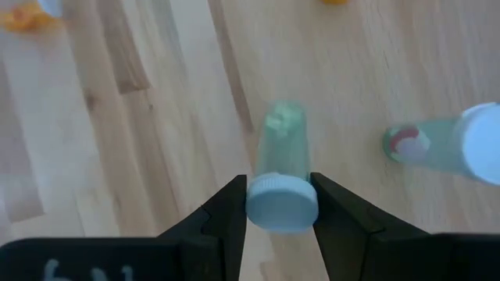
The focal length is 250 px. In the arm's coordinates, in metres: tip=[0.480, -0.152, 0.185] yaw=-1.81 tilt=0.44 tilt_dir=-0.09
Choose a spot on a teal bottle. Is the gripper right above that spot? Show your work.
Teal bottle: pixel (279, 148)
Spot straight below the gripper: (277, 184)
Error right in the image ≈ 0.001 m
Error up in the image ≈ 0.016 m
Image right, in the arm's axes = (cos(yaw), sin(yaw)) = (cos(-1.81), sin(-1.81)) = (-0.237, -0.972)
Image up, in the arm's axes = (-sin(yaw), cos(yaw)) = (0.972, -0.237)
Move = error right × image right + error up × image up = 0.001 × (-0.237, -0.972) + 0.016 × (0.972, -0.237) = (0.015, -0.005) m
New position = tip + move = (0.480, -0.152) + (0.015, -0.005) = (0.495, -0.157) m
Length of the move = √(0.015² + (-0.005)²) = 0.016 m
Lined up (within 0.02 m)? 0.016 < 0.02, so yes
